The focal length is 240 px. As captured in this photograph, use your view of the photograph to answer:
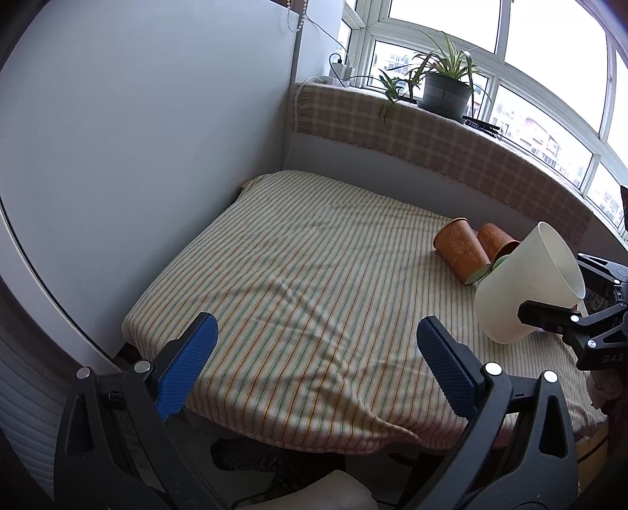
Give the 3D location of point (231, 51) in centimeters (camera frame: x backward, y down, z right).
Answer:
(-28.6, -32.8, -13.8)

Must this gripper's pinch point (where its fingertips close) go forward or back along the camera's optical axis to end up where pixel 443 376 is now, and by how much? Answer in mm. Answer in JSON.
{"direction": "back", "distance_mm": 56}

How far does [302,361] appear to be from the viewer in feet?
0.671

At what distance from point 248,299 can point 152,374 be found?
7.37 inches

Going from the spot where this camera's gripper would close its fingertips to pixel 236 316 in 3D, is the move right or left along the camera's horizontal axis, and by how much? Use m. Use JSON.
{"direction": "left", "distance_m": 0.078}

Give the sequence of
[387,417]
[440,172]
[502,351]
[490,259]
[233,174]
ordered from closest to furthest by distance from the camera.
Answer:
1. [387,417]
2. [502,351]
3. [490,259]
4. [233,174]
5. [440,172]

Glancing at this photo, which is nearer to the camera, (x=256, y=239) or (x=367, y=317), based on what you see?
(x=367, y=317)

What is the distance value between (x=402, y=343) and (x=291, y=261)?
163 millimetres

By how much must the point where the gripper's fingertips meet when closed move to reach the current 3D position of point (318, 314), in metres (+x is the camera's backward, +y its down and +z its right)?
(-0.113, 0.034, 0.004)

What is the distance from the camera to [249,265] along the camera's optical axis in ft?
0.928

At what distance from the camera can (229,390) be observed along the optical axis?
0.172m

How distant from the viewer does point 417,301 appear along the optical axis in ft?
0.906

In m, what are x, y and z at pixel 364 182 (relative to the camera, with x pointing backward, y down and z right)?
(-0.585, -0.167, 0.126)

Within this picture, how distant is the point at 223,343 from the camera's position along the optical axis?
0.672 feet

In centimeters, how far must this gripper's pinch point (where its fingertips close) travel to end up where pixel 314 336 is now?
10.5

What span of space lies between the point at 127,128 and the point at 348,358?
0.352 meters

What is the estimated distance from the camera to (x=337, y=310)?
0.836ft

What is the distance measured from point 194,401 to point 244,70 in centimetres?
49.9

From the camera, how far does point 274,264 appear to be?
0.293m

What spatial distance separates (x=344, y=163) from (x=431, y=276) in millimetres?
377

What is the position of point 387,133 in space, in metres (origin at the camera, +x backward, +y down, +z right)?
(-0.499, -0.266, 0.170)

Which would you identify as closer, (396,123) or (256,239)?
(256,239)

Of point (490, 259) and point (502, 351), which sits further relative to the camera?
point (490, 259)

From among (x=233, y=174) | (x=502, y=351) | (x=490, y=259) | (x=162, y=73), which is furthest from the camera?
(x=233, y=174)

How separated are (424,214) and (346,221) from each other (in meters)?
0.179

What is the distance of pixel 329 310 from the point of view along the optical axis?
0.252 m

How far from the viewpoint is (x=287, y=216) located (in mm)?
376
